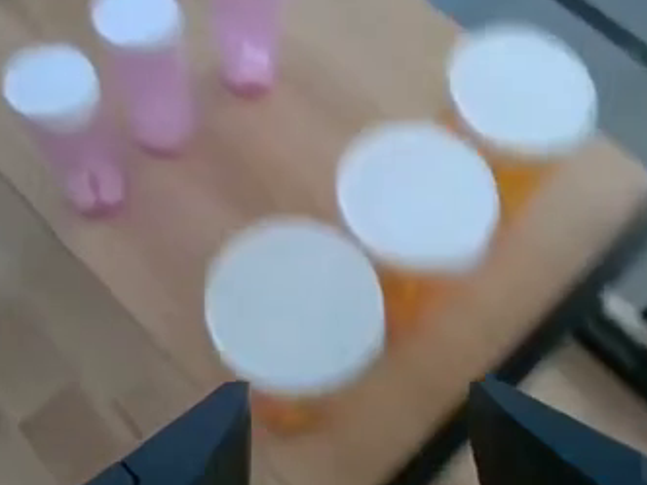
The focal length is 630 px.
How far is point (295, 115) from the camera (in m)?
0.27
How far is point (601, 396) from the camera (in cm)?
38.0
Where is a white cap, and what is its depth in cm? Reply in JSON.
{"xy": [291, 298], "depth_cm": 15.9}
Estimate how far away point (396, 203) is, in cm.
17.2
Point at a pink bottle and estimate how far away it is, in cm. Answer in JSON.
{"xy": [135, 12], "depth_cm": 19.8}
